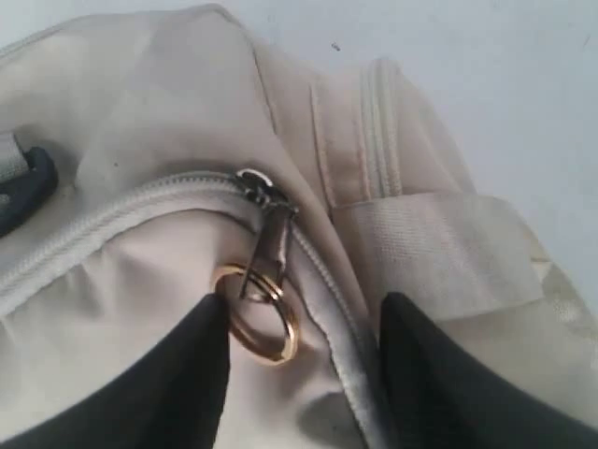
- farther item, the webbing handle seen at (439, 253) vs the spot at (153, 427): the webbing handle seen at (439, 253)
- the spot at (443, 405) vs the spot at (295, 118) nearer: the spot at (443, 405)
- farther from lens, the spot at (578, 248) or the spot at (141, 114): the spot at (578, 248)
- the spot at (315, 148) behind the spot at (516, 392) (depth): 2.8 inches
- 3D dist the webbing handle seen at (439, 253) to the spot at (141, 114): 3.7 inches
